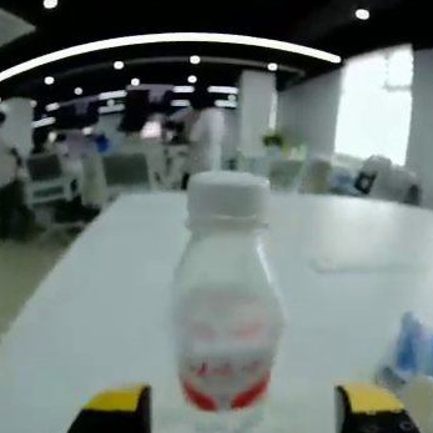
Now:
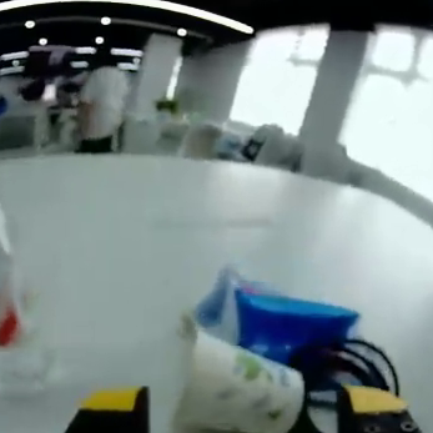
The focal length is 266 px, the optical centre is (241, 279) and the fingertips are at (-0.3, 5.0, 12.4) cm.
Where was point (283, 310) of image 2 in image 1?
out of view
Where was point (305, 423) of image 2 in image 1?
out of view
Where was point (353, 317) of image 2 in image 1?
out of view
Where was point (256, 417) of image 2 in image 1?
out of view
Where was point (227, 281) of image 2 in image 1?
[413, 326]
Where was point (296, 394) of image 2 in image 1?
out of view
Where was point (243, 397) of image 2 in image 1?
out of view
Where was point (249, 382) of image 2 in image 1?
out of view
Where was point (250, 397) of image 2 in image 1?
out of view
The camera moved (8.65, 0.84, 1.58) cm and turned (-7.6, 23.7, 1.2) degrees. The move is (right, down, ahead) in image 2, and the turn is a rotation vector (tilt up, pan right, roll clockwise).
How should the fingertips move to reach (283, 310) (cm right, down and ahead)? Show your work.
Same point in image 1: out of view, so can't triangulate
Estimated depth ≈ 23.2 cm
Right of the camera = (x - centre x) × depth / focal length = (283 - 241) × 23.2 / 266 = 3.7 cm
Down from the camera = (y - centre y) × depth / focal length = (310 - 279) × 23.2 / 266 = 2.7 cm
From the fingertips = (right, down, depth) - fingertips = (3.7, 2.7, 23.2) - (-0.3, 5.0, 12.4) = (4.0, -2.3, 10.8) cm
Between the fingers? no
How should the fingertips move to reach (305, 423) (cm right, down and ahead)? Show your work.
Same point in image 1: out of view, so can't triangulate
Estimated depth ≈ 18.2 cm
Right of the camera ≈ 5.0 cm
Down from the camera ≈ 11.2 cm
From the fingertips = (right, down, depth) - fingertips = (5.0, 11.2, 18.2) - (-0.3, 5.0, 12.4) = (5.3, 6.2, 5.8) cm
Between the fingers? no
